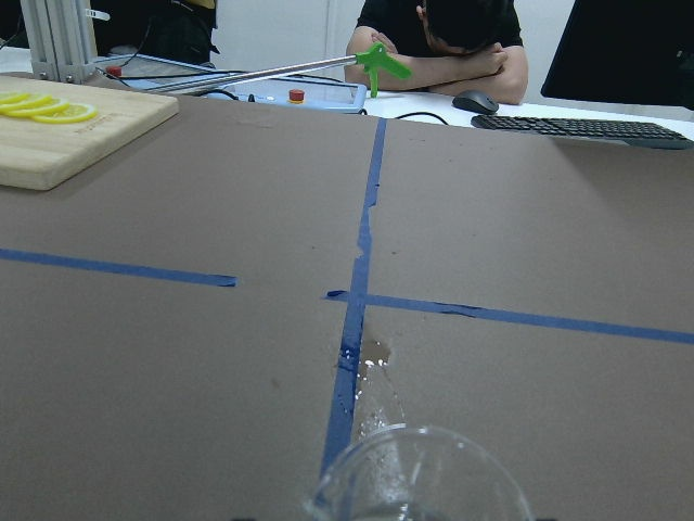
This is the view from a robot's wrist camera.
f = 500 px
measured depth of the spot at (324, 112) (m) ... 0.635
the spot at (465, 66) depth from viewpoint (m) ... 1.251
the spot at (579, 176)-the spot at (449, 351) closer to camera ... spot at (449, 351)
